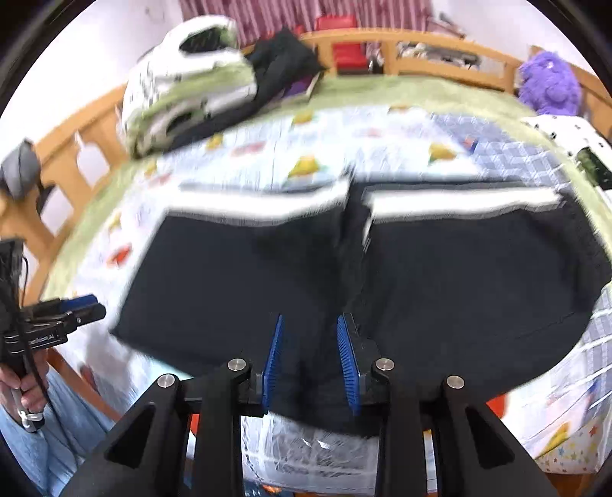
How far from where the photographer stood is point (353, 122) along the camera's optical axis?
1.508 ft

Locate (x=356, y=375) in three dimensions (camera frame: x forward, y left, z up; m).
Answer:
(0.073, -0.016, -0.039)

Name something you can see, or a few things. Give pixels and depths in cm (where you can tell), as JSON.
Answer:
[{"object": "pants", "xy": [237, 275], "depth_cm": 24.9}, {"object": "wooden rail", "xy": [421, 46]}, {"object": "purple plush toy", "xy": [549, 84]}]

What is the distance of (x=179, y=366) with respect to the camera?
7.64 inches

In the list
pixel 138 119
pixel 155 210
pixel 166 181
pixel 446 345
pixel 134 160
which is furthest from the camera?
pixel 134 160

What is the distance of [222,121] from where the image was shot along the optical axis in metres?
0.593

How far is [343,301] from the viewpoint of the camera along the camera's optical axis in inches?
8.17

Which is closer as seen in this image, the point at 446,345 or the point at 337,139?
the point at 446,345

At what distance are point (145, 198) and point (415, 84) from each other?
985mm

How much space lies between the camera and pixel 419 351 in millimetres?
167

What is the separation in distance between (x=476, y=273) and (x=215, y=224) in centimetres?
31.9

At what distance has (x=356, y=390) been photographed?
0.222ft

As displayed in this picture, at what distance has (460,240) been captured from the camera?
0.214 m

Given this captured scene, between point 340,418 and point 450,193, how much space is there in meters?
0.272

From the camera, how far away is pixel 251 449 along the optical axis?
142 millimetres

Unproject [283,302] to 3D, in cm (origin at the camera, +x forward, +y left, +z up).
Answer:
(21.8, 2.5, -4.0)

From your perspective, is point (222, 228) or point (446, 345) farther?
point (222, 228)

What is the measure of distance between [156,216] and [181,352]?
31.6 centimetres
